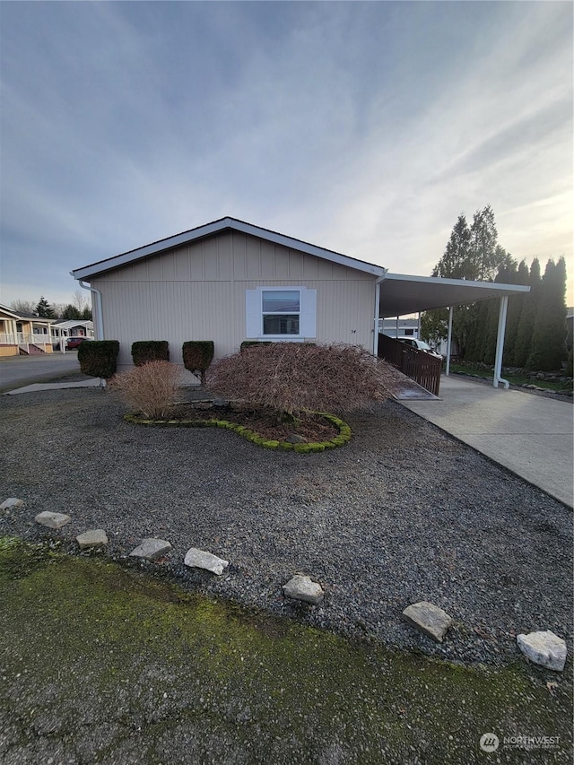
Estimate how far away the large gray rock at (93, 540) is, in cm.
223.6
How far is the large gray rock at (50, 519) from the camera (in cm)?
247.9
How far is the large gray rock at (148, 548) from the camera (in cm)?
212.0
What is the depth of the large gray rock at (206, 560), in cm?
201.6
